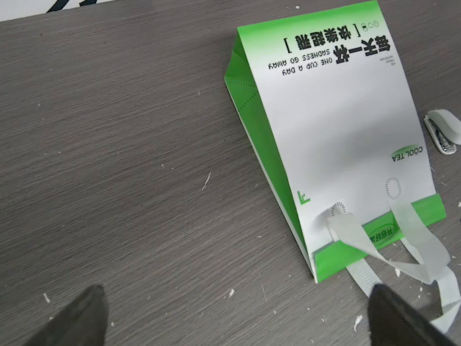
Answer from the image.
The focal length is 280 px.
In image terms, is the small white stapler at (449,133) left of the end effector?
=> No.
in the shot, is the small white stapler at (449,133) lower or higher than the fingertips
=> Higher.
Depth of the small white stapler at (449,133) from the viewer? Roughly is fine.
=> 39cm.
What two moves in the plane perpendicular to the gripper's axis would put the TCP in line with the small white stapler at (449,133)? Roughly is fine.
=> Right by 30cm, down by 8cm.
